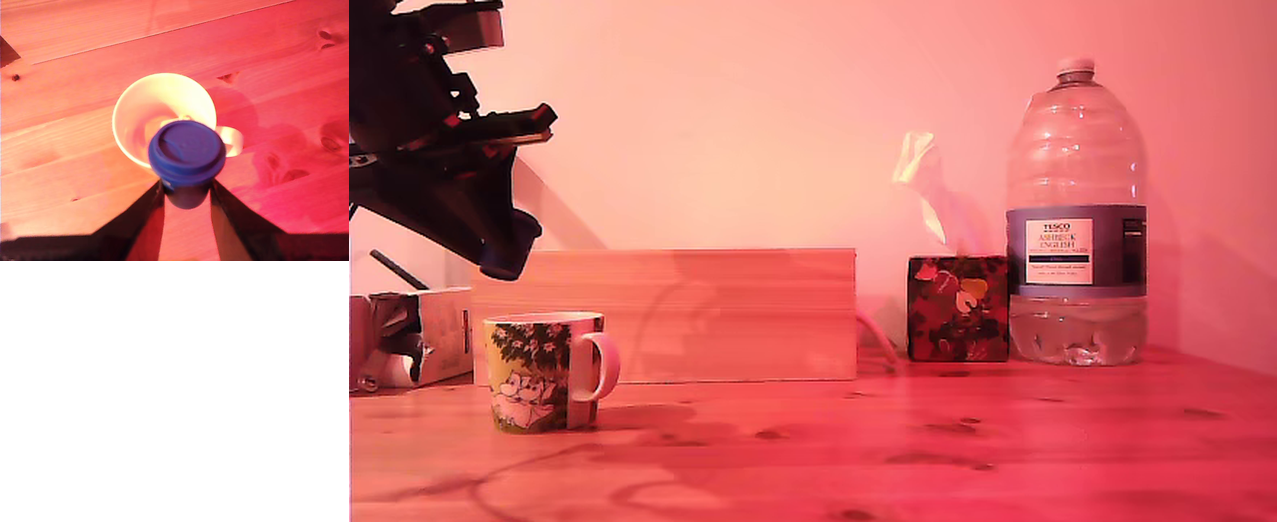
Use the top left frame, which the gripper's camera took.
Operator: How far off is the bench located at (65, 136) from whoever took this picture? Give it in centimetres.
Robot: I'd estimate 26.7 cm.
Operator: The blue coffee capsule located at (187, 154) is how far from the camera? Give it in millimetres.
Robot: I'd estimate 92 mm.
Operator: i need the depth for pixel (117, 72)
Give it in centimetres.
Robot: Somewhere near 29.4 cm.
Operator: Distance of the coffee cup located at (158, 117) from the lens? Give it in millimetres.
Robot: Its depth is about 257 mm.
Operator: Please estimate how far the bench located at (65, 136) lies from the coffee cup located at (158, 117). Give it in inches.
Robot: Just about 4.1 in.
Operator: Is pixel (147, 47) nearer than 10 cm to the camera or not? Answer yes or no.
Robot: no
